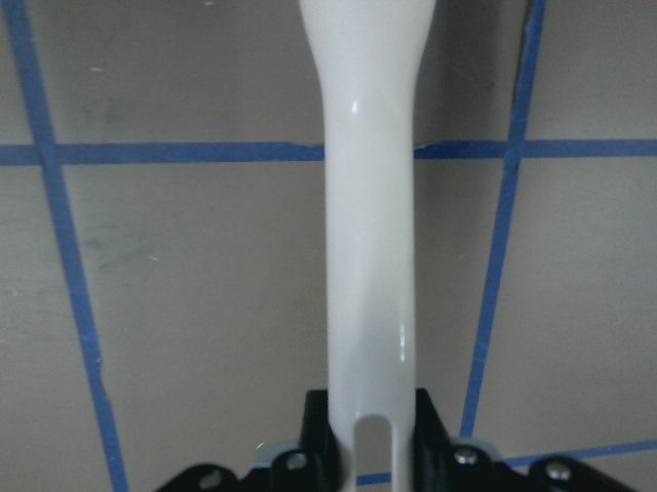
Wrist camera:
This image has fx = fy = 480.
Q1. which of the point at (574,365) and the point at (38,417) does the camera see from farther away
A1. the point at (574,365)

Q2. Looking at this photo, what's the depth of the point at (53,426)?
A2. 29.0 cm

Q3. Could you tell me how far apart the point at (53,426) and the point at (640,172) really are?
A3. 38.2 cm

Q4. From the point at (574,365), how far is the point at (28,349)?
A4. 34.6 cm

